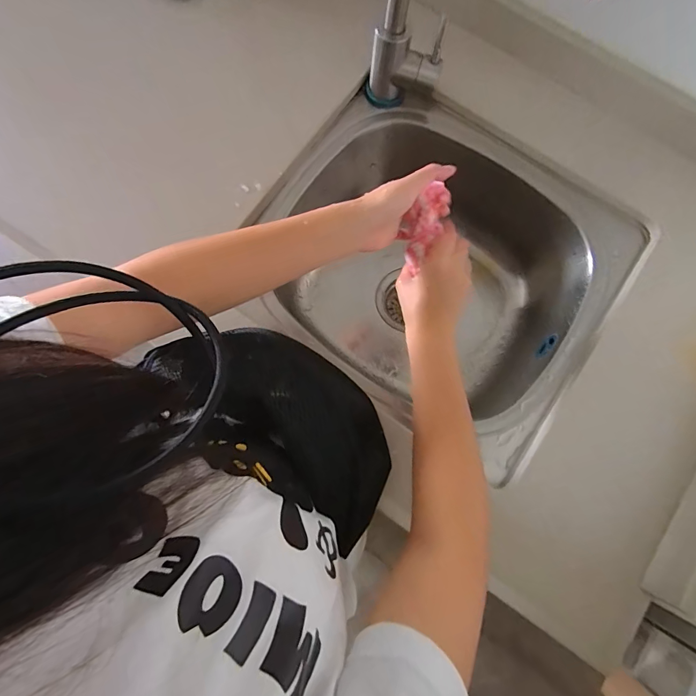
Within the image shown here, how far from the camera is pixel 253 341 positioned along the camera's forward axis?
0.371m

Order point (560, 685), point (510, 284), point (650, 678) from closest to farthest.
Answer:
1. point (510, 284)
2. point (650, 678)
3. point (560, 685)

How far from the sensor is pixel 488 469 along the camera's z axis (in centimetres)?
44.2

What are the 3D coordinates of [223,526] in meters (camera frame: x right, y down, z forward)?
(-0.063, 0.091, 0.199)

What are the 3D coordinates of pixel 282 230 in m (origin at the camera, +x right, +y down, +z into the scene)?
(-0.056, -0.099, 0.333)

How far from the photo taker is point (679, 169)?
1.641 ft

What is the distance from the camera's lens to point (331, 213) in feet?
1.131

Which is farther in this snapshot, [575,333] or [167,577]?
[575,333]

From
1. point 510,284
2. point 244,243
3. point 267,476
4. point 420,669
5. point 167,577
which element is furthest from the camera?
point 510,284

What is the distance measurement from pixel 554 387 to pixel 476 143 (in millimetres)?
334

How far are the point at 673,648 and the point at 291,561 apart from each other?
1.321 metres

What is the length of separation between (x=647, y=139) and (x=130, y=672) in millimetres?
694

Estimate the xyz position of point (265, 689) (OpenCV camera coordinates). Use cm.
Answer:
(-3.4, 14.1, 16.2)

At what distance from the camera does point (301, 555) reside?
0.722ft

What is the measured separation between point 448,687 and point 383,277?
0.538 meters

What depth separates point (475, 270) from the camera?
0.637 m

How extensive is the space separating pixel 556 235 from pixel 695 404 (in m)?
0.262

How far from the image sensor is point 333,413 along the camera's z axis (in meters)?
0.404

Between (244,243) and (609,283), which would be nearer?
(244,243)

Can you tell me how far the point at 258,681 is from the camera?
0.534 feet

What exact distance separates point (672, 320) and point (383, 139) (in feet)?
1.440

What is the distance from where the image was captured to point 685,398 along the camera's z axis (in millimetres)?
461

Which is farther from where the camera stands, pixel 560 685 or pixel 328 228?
pixel 560 685
